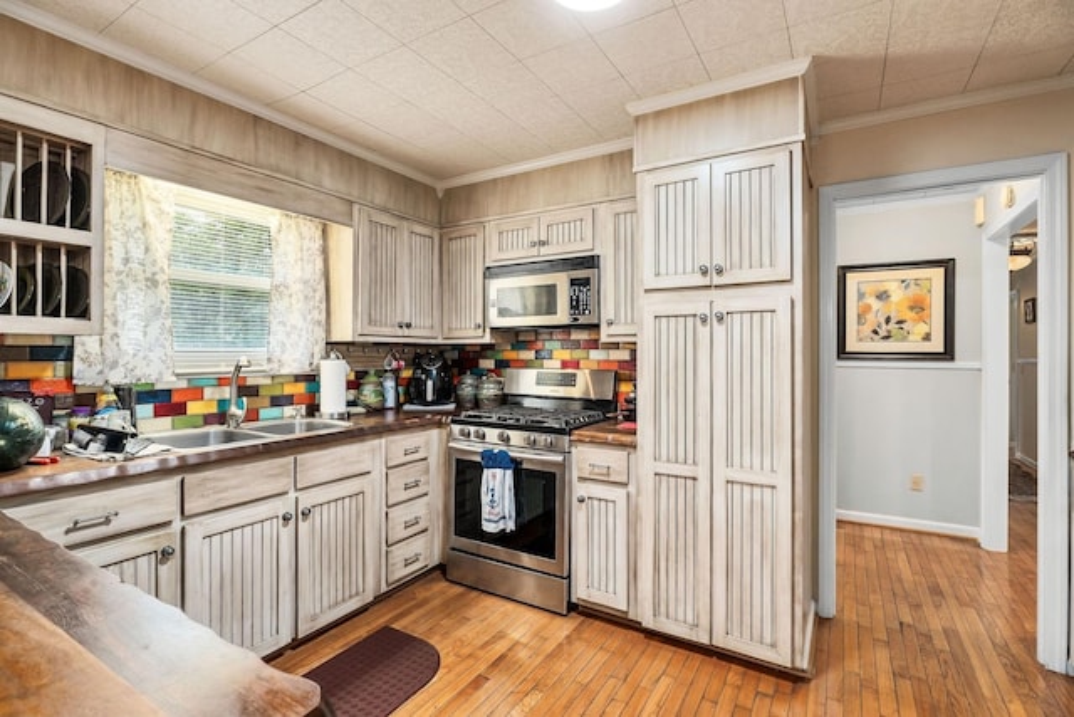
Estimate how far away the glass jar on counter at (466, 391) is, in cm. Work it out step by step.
Edge pixels: (467, 372), (465, 410)
Real size ≈ 25.4 cm
Size in the image = √((467 - 465)² + (410 - 372)²) = 38 px
Focal length ≈ 530 px
Depth = focal length × real size / size in the image = 530 × 25.4 / 38 = 354.3 cm
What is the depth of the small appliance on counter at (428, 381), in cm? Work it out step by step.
Edge pixels: (429, 350), (429, 406)
Real size ≈ 36.1 cm
Size in the image = 406 - 350 = 56 px
Depth = focal length × real size / size in the image = 530 × 36.1 / 56 = 341.7 cm
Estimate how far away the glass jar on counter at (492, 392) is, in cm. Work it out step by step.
Edge pixels: (489, 372), (489, 408)
Real size ≈ 23.8 cm
Size in the image = 408 - 372 = 36 px
Depth = focal length × real size / size in the image = 530 × 23.8 / 36 = 350.4 cm
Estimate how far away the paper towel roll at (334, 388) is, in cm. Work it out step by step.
Edge pixels: (334, 358), (331, 418)
Real size ≈ 32.2 cm
Size in the image = √((334 - 331)² + (418 - 358)²) = 60 px
Depth = focal length × real size / size in the image = 530 × 32.2 / 60 = 284.4 cm
